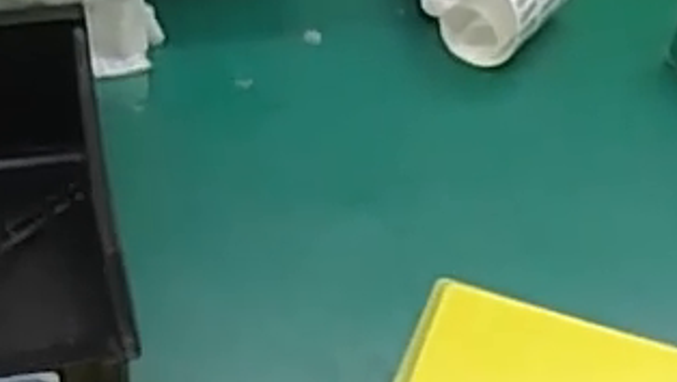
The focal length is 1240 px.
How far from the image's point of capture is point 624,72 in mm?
654

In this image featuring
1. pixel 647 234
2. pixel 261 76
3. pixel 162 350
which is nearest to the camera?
pixel 162 350

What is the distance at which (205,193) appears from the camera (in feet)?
1.874

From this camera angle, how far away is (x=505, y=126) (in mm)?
617

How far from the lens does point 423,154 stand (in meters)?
0.597

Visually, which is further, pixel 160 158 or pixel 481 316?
pixel 160 158

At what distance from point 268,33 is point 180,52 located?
50 mm

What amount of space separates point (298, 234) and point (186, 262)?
0.052 meters

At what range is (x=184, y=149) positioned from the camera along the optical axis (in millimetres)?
589

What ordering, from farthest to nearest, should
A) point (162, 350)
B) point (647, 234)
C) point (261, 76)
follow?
point (261, 76), point (647, 234), point (162, 350)

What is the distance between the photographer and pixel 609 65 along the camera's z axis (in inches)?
25.90

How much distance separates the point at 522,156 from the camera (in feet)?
1.983

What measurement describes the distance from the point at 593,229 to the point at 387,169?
0.330ft

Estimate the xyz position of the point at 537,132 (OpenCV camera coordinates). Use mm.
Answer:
(99, -29, 615)

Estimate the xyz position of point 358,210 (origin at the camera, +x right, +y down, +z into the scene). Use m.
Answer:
(0.009, 0.009, 0.567)

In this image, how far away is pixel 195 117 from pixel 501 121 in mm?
152

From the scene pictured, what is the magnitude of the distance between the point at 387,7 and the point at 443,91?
7.2cm

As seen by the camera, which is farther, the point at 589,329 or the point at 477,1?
the point at 477,1

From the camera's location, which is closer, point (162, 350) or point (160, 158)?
point (162, 350)

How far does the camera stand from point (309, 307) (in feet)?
1.717

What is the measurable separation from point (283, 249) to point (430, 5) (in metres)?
0.177

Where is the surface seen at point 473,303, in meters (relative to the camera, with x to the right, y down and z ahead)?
(0.057, 0.047, 0.522)

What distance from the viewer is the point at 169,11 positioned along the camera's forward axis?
66.7cm
